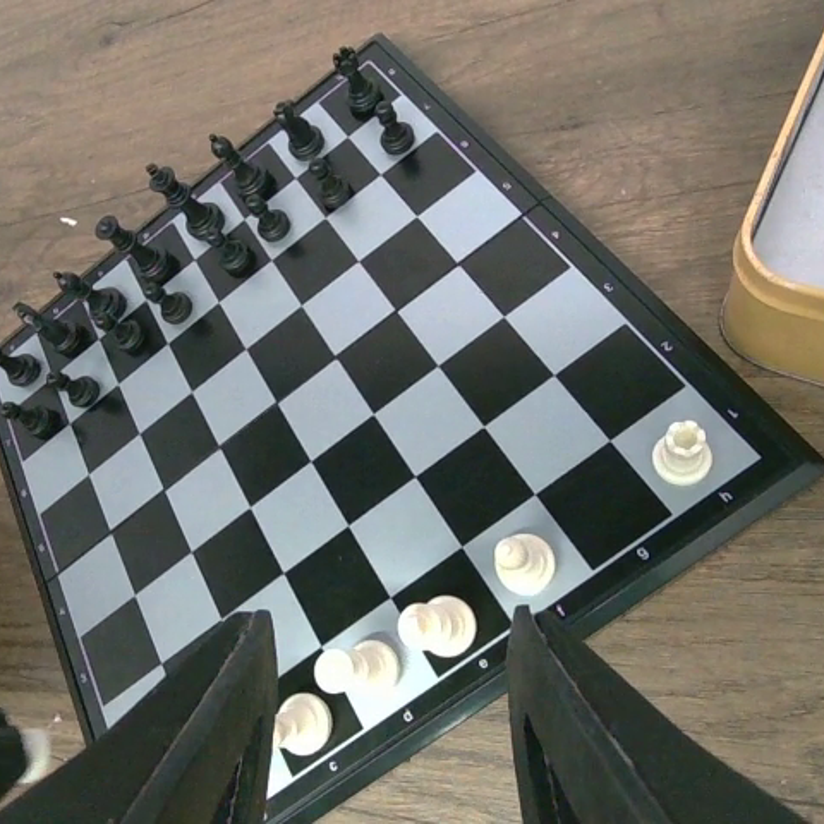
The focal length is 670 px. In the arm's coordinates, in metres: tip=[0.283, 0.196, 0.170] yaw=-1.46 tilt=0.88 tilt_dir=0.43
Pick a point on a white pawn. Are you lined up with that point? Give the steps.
White pawn: pixel (442, 627)
Spot straight below the gripper: (544, 667)
Gap right in the picture ≈ -0.029 m
Gap up in the picture ≈ 0.012 m
Picture right, in the arm's axes = (cos(yaw), sin(yaw)) = (cos(-1.46), sin(-1.46)) = (0.111, -0.994)
Picture up, in the arm's axes = (-sin(yaw), cos(yaw)) = (0.994, 0.111)
Move = gap right × picture right + gap up × picture up = -0.029 × (0.111, -0.994) + 0.012 × (0.994, 0.111) = (0.009, 0.030) m
New position = tip + move = (0.283, 0.196) + (0.009, 0.030) = (0.292, 0.226) m
Distance to move = √(0.009² + 0.030²) = 0.031 m
Lined up (within 0.02 m)? 0.031 ≥ 0.02, so no
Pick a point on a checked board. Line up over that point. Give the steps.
Checked board: pixel (435, 376)
Spot straight below the gripper: (544, 667)
Gap right in the picture ≈ -0.032 m
Gap up in the picture ≈ 0.106 m
Picture right, in the arm's axes = (cos(yaw), sin(yaw)) = (cos(-1.46), sin(-1.46)) = (0.111, -0.994)
Picture up, in the arm's axes = (-sin(yaw), cos(yaw)) = (0.994, 0.111)
Move = gap right × picture right + gap up × picture up = -0.032 × (0.111, -0.994) + 0.106 × (0.994, 0.111) = (0.102, 0.044) m
New position = tip + move = (0.283, 0.196) + (0.102, 0.044) = (0.385, 0.240) m
Distance to move = √(0.102² + 0.044²) = 0.111 m
Lined up to begin with (within 0.02 m)? 0.111 ≥ 0.02, so no
